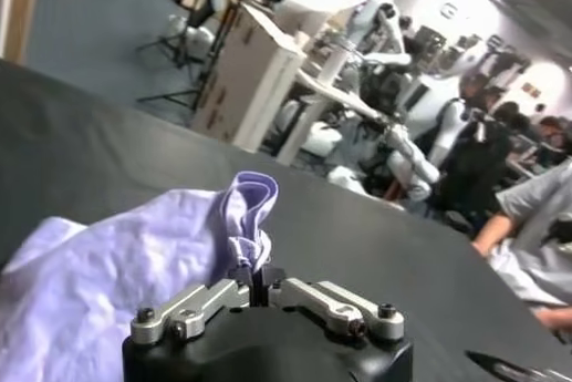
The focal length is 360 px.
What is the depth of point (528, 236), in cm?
129.3
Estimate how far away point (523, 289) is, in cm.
121.8
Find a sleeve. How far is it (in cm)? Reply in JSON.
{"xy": [521, 199], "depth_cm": 134.6}
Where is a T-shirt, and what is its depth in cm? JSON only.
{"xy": [543, 267], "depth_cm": 122.2}
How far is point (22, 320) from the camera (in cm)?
23.7
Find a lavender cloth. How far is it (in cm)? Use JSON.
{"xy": [83, 272], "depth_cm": 26.1}
